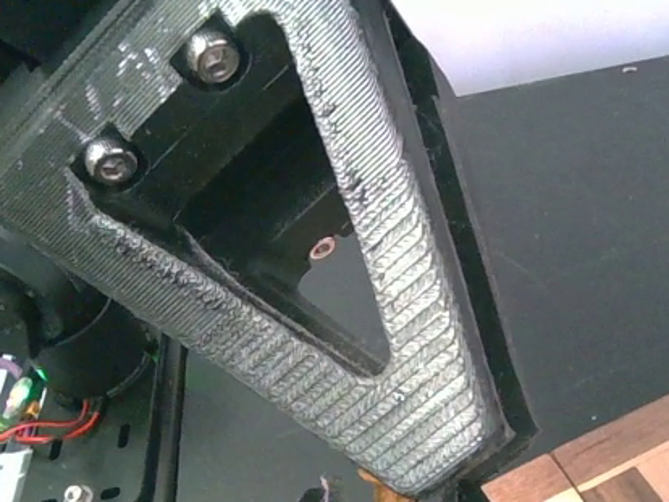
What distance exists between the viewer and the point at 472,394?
2.91 inches

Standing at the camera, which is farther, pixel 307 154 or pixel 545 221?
pixel 545 221

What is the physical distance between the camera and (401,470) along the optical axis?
7.6 centimetres

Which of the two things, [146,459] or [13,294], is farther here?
[146,459]

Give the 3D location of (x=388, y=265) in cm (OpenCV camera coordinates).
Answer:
(0.7, 0.2, 7.9)

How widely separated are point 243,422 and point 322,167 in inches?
10.69

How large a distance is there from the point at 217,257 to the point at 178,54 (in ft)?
0.15

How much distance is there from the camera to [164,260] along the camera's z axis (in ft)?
0.29

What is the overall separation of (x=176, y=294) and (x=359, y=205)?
29 mm

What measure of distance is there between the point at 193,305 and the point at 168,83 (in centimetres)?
3.1

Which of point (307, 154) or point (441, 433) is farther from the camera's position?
point (307, 154)

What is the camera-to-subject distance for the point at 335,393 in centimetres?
8.0

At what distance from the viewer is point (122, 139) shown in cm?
9.2

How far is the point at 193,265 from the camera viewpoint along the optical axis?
3.52 inches

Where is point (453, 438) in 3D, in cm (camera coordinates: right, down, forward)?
(1.4, 2.3, 7.4)

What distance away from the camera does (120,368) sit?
0.37 m

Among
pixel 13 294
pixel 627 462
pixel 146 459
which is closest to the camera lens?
pixel 627 462

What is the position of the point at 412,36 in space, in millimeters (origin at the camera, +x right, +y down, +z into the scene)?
(15, -40, 121)

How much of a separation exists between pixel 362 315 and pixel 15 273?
20.0 cm

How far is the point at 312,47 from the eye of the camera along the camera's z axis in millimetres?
83

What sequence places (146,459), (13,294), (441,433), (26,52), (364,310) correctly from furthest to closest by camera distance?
(364,310) → (146,459) → (13,294) → (26,52) → (441,433)

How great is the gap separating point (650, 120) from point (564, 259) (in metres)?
0.18

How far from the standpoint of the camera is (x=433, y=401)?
7.6cm
